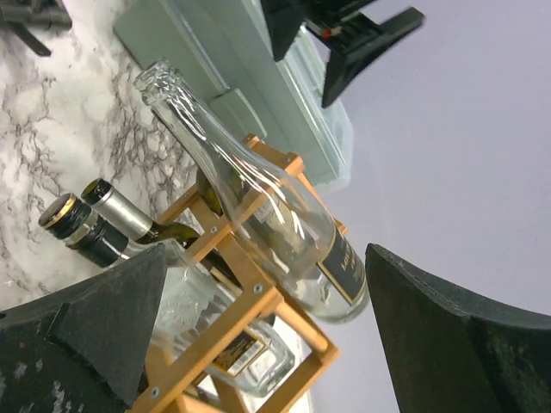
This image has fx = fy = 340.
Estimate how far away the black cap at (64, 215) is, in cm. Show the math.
Real span ≈ 2.6 cm
Opposite edges: (51, 232), (78, 199)
Apparent span = sqrt((78 - 51)^2 + (232 - 199)^2) = 43 px
Distance = focal length * real span / apparent span = 340 * 2.6 / 43 = 20.6 cm
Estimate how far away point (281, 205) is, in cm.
27.6
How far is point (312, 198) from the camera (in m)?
0.31
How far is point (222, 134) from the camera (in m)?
0.25
